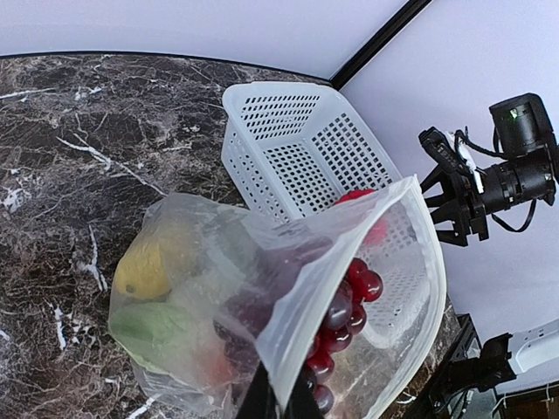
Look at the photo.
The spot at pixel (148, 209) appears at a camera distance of 31.4 cm.
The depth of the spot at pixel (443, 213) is 30.8 cm.
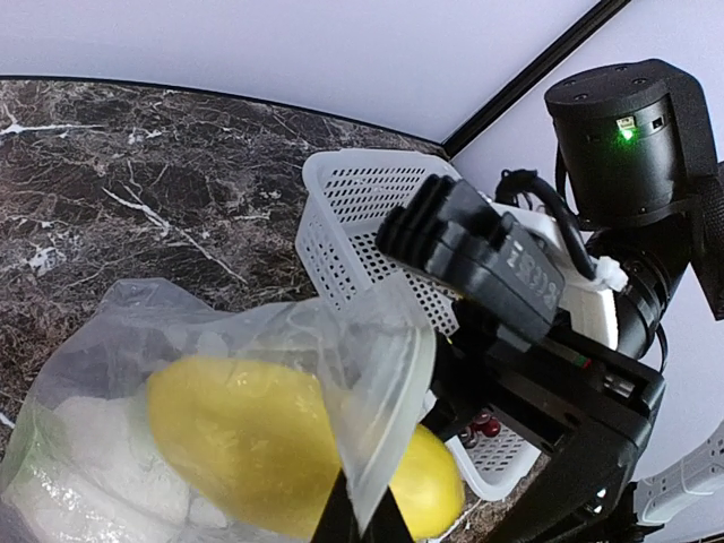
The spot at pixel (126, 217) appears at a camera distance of 31.5 cm.
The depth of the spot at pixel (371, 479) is 7.8 cm.
